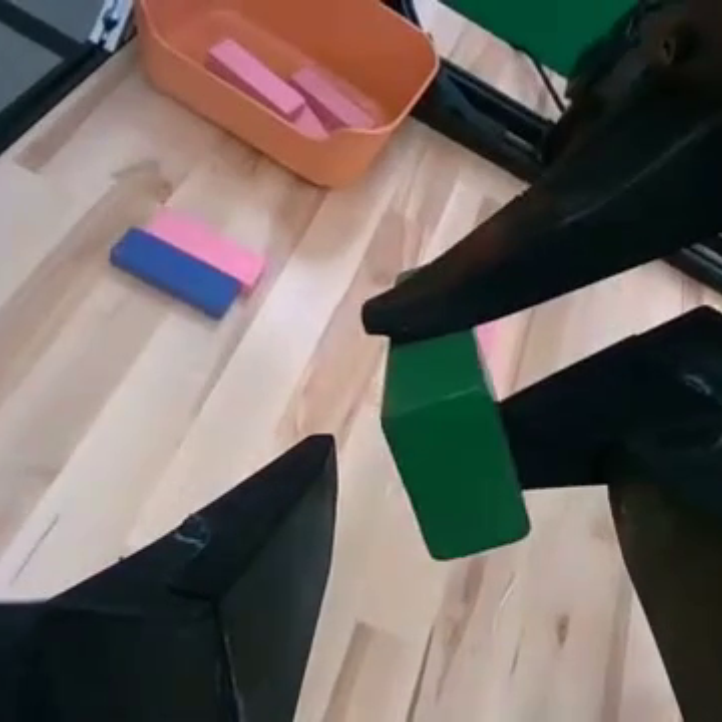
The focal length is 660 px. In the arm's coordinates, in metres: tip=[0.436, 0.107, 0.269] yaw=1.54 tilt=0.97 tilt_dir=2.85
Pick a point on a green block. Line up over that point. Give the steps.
Green block: pixel (456, 452)
Going straight down, the gripper lands at: (250, 665)
Error right in the picture ≈ -0.015 m, ignoring height (the point only appears right of the landing spot because of the viewpoint)
Error up in the picture ≈ -0.008 m, ignoring height (the point only appears above the landing spot because of the viewpoint)
Picture right, in the arm's axes = (cos(yaw), sin(yaw)) = (cos(1.54), sin(1.54)) = (0.031, 1.000)
Picture up, in the arm's axes = (-sin(yaw), cos(yaw)) = (-1.000, 0.031)
Move = error right × picture right + error up × picture up = -0.015 × (0.031, 1.000) + (-0.008) × (-1.000, 0.031) = (0.008, -0.015) m
Target = tip + move = (0.436, 0.107) + (0.008, -0.015) = (0.444, 0.092) m
Length of the move = √(0.008² + (-0.015)²) = 0.017 m
Lined up before the move (within 0.02 m)? 0.017 < 0.02, so yes
